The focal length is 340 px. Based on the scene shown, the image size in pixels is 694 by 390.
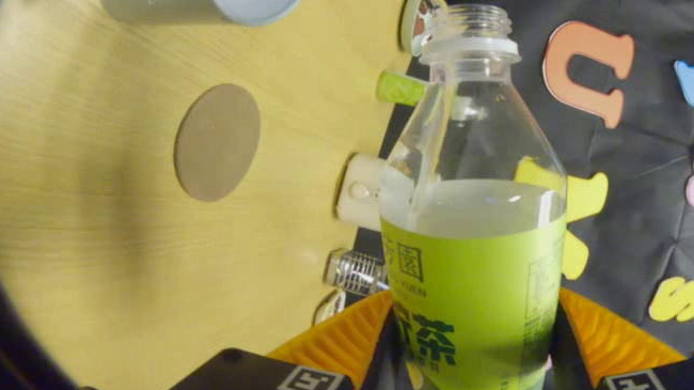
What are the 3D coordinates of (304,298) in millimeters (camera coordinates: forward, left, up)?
(701, 106, -247)

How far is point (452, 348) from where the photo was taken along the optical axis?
0.096m

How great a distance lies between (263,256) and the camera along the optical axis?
504 mm

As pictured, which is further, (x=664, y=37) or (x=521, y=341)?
(x=664, y=37)

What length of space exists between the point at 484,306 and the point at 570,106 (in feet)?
2.906

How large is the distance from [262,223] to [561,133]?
0.748m

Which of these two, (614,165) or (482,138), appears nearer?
(482,138)

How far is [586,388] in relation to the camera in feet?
0.198

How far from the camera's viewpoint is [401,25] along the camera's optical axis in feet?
2.177

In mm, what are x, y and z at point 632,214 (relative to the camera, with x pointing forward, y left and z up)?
(705, -762, -90)

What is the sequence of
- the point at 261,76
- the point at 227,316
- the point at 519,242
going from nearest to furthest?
the point at 519,242 → the point at 261,76 → the point at 227,316

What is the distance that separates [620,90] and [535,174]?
96.7cm

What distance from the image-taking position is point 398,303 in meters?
0.110

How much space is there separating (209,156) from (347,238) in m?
0.582

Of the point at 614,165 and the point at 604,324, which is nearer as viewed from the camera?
the point at 604,324

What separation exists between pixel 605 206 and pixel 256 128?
0.867 meters

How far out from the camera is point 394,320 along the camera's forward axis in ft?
0.402

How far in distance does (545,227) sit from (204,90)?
12.10 inches

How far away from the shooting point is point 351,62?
1.810 ft

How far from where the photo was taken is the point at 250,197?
43.2 cm

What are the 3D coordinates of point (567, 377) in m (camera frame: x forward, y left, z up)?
(0.077, -0.058, -0.070)

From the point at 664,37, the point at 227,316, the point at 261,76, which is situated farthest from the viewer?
the point at 664,37

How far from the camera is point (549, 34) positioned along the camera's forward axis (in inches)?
28.21
